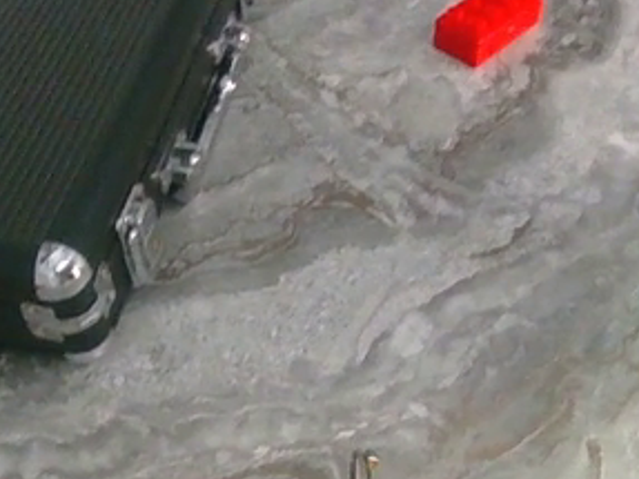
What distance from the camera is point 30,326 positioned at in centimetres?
33.7

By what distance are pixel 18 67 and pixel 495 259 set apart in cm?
23.1

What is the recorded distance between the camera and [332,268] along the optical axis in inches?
15.86

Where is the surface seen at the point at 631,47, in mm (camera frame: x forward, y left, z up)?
(510, -182, 111)

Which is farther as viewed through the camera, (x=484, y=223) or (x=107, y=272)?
(x=484, y=223)

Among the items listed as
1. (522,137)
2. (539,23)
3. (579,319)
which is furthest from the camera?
(539,23)

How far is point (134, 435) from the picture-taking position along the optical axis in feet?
1.14

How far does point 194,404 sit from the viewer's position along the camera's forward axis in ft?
1.17

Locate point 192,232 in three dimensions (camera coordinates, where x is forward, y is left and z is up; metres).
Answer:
(0.418, 0.060, 0.003)

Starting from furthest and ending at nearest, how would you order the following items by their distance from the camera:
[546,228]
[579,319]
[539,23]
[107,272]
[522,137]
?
[539,23] → [522,137] → [546,228] → [579,319] → [107,272]

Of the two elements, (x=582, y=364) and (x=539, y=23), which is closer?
(x=582, y=364)

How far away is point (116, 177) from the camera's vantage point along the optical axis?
0.35 m

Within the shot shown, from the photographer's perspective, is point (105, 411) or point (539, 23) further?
point (539, 23)

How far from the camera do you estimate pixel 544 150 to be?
453 mm

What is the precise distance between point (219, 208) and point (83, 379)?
11.0 centimetres

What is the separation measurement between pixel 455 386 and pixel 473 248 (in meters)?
0.08

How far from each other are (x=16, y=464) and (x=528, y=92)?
32.3cm

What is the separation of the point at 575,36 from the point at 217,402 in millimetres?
313

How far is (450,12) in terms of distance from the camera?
0.50m

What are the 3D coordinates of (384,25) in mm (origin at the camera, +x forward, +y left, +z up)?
(527, -39, 127)

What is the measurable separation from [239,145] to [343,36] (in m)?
0.11

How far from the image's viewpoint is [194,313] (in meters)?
0.39

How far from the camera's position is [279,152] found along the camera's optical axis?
1.491 feet
